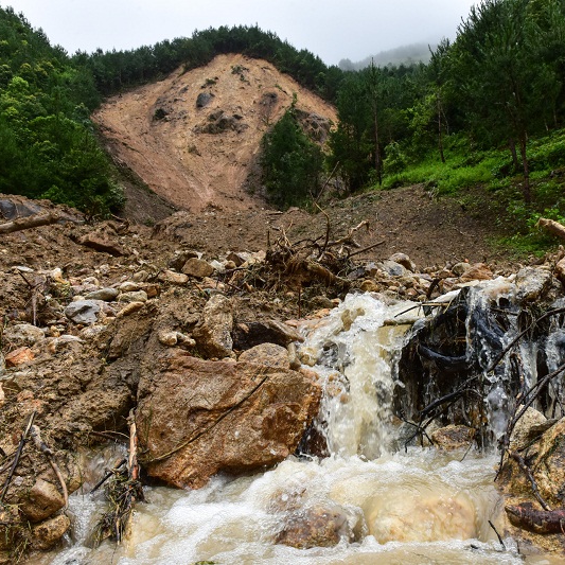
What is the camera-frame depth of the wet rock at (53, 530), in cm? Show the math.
Edges: (31, 541), (70, 523)
True span parallel to the image plane ≈ 29.7 cm
Apparent span = √((70 - 31)² + (541 - 523)²) = 43 px
Focal length ≈ 430 px
Depth = focal length · true span / apparent span = 430 · 29.7 / 43 = 297.0 cm
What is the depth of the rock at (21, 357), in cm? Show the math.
Edges: (5, 362), (33, 352)
True span parallel to the image plane ≈ 31.1 cm
Apparent span = √((33 - 5)² + (362 - 352)²) = 30 px
Depth = focal length · true span / apparent span = 430 · 31.1 / 30 = 445.8 cm
